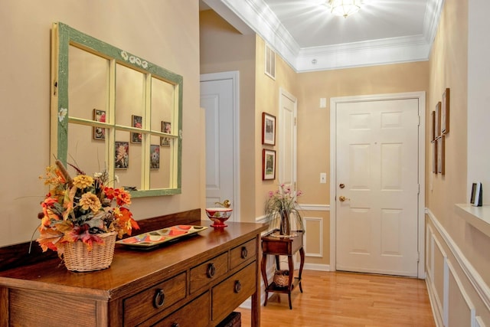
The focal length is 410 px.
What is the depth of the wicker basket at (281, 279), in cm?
378.3
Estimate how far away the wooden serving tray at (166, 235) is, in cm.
175.2
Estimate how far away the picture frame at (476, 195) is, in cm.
188.0
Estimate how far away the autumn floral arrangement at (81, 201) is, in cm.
121.4
